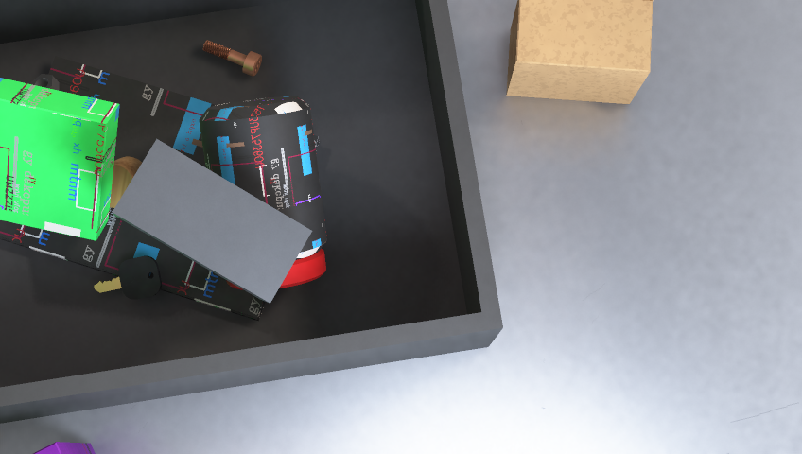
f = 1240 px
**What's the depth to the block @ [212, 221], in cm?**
66.3 centimeters from the camera.

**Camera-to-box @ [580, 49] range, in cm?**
The box @ [580, 49] sits about 75.5 centimeters away.

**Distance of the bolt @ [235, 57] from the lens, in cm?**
Depth: 81.4 centimeters.

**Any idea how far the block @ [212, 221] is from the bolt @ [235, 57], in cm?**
Close to 18.7 centimeters.

